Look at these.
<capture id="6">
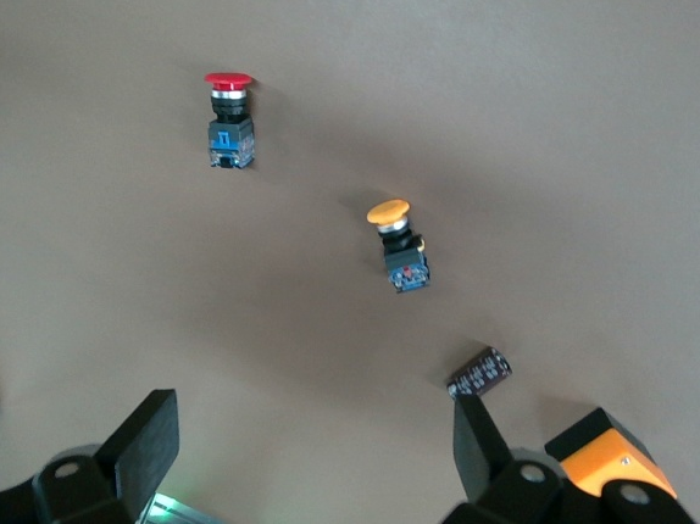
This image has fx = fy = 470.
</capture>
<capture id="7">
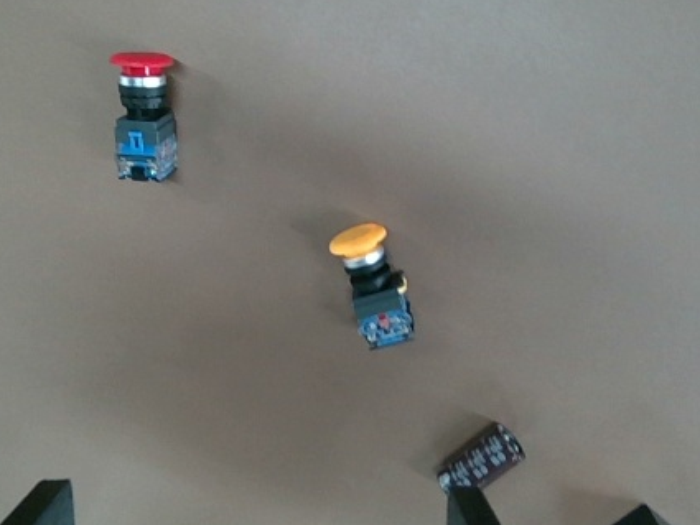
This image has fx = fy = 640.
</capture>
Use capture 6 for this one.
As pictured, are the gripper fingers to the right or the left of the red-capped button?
Right
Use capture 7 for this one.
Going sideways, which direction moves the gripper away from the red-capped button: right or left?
Right
